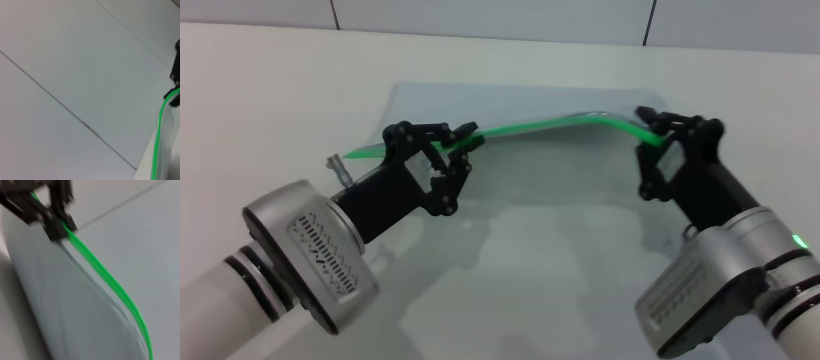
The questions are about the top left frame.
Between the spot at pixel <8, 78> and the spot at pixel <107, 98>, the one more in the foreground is the spot at pixel <8, 78>.
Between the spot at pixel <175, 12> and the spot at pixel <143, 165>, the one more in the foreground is the spot at pixel <143, 165>.
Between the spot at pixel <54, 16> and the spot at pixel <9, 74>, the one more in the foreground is the spot at pixel <9, 74>.
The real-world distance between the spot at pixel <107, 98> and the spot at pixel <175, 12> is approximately 44.5 cm.
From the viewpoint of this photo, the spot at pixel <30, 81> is 46.8 cm away.
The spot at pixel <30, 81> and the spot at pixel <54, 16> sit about 18.5 cm from each other.
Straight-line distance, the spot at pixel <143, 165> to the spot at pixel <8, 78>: 33.4 cm.
